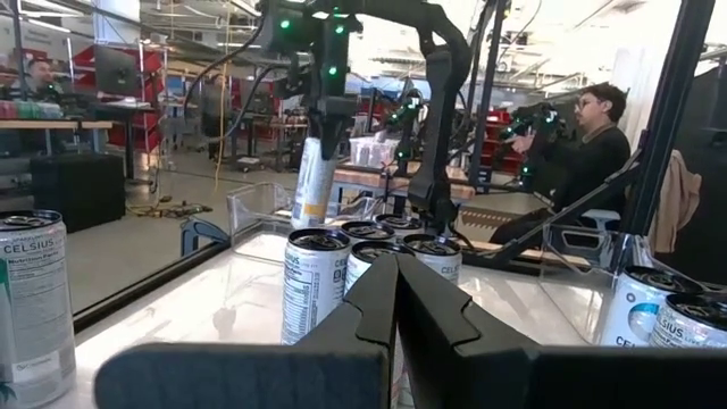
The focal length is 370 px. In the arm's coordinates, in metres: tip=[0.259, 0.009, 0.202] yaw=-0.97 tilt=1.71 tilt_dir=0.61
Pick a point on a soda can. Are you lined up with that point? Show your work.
Soda can: at (644, 284)
Spot straight below the gripper: below the image
Error right in the image ~ 0.229 m
Error up in the image ~ 0.180 m
Image right, in the arm's axes = (cos(yaw), sin(yaw)) = (cos(-0.97), sin(-0.97)) = (0.565, -0.825)
Image up, in the arm's axes = (-sin(yaw), cos(yaw)) = (0.825, 0.565)
Move = error right * image right + error up * image up = 0.229 * (0.565, -0.825) + 0.180 * (0.825, 0.565) = (0.278, -0.087) m
Goal = tip + move = (0.259, 0.009) + (0.278, -0.087) = (0.537, -0.078) m
Length of the move = sqrt(0.278**2 + (-0.087)**2) = 0.291 m
Lined up (within 0.02 m)? 0.291 >= 0.02, so no
